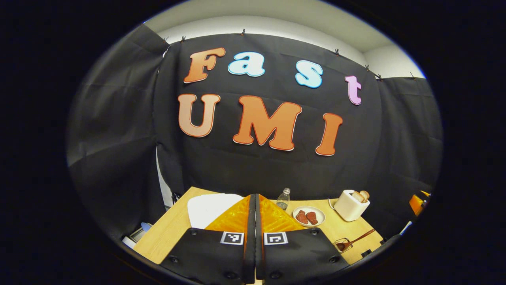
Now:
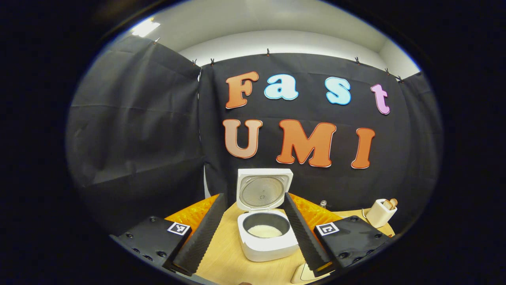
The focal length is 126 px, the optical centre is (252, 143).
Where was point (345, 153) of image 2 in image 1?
[310, 137]
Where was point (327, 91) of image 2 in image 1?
[297, 72]
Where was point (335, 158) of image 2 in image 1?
[298, 142]
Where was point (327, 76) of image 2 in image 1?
[300, 59]
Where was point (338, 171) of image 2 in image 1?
[302, 157]
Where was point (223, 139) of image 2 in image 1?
[176, 116]
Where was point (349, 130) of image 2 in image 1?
[316, 113]
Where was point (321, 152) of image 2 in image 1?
[284, 134]
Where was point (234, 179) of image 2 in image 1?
[188, 162]
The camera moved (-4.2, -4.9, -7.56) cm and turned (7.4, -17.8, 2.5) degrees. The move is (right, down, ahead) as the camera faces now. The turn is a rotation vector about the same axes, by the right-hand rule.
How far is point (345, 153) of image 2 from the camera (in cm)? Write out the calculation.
Same point in image 1: (310, 137)
Lens distortion: too large to triangulate
Depth by eye ~ 64.1 cm
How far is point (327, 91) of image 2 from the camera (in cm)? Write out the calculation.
Same point in image 1: (297, 72)
Lens distortion: too large to triangulate
Depth by eye ~ 65.8 cm
